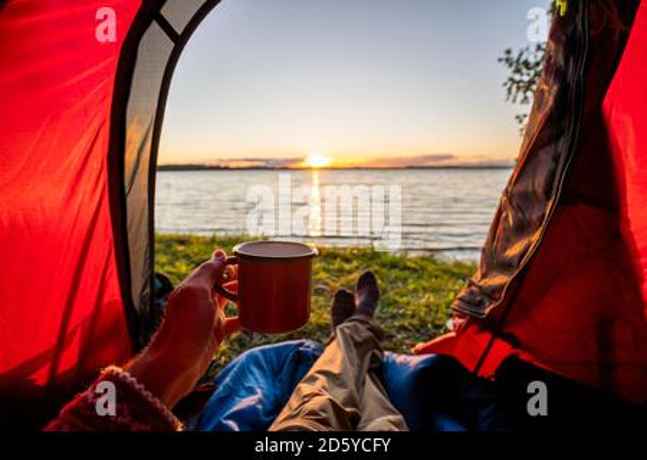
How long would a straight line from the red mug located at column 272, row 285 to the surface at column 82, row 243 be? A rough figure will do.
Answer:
around 283 millimeters
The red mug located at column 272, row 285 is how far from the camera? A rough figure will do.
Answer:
around 480 millimeters
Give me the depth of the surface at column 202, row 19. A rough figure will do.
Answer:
around 698 millimeters
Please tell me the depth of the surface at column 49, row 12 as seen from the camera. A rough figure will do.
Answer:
around 527 millimeters
